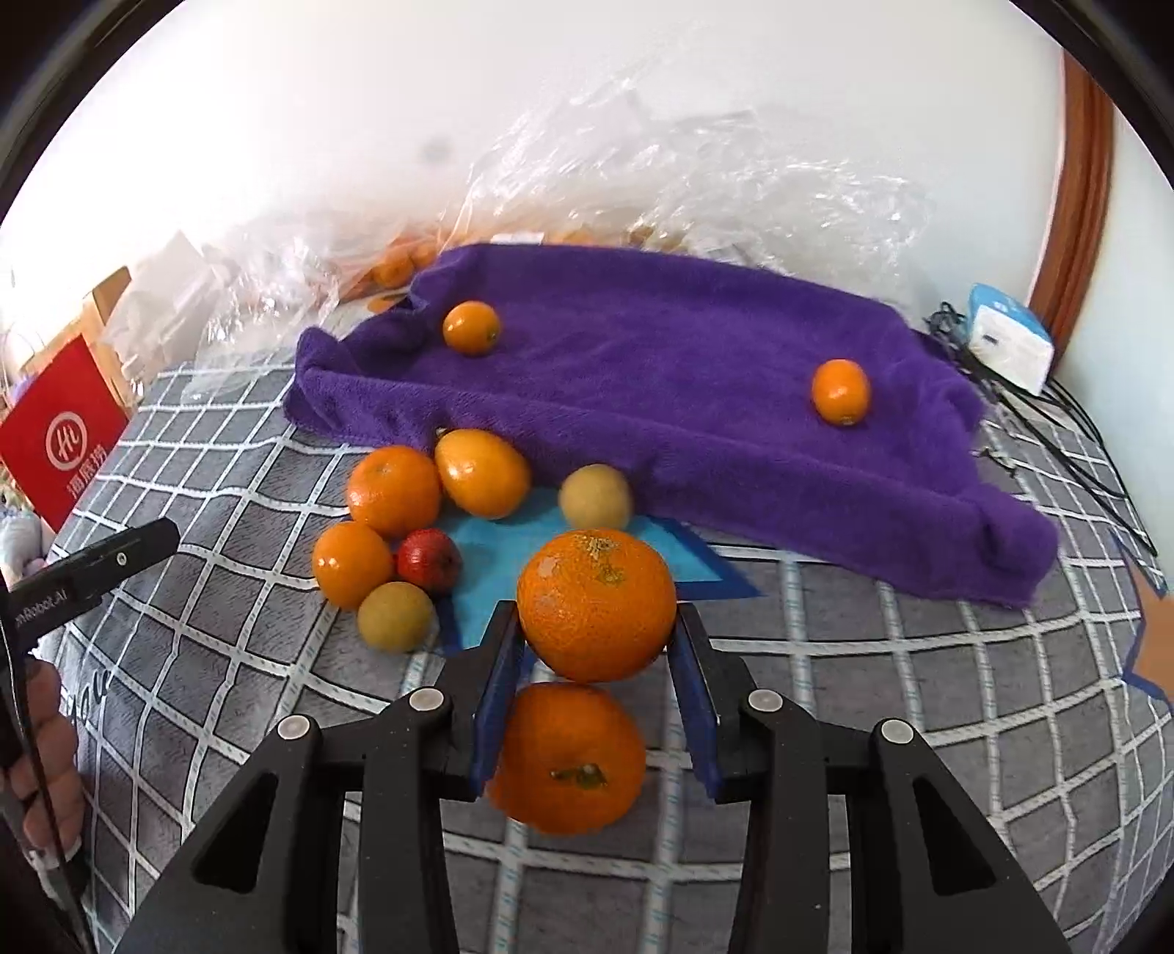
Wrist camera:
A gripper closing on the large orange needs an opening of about 3.8 centimetres.
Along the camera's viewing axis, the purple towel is 24.2 centimetres out.
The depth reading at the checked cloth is 12.2 centimetres.
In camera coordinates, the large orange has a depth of 10.0 centimetres.
